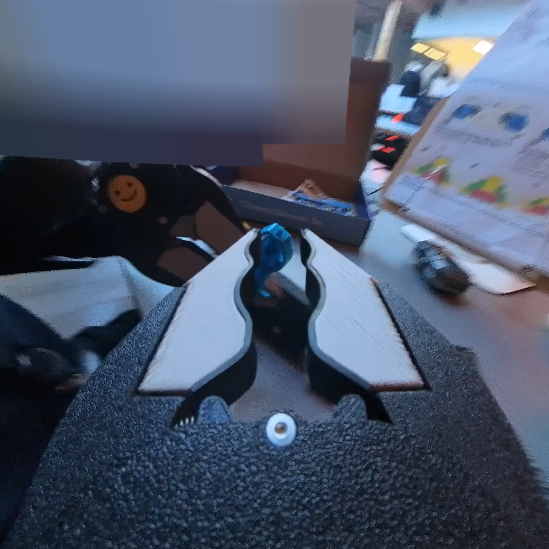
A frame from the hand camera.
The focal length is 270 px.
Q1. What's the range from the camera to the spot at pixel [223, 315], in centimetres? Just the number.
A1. 8.4

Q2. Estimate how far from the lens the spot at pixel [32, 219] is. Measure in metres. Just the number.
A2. 0.114

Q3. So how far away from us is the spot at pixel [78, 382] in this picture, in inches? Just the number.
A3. 8.6

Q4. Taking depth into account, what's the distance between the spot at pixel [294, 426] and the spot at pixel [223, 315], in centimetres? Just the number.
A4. 4.0

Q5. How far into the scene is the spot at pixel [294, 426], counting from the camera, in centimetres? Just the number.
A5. 5.5

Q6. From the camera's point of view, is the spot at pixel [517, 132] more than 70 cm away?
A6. No

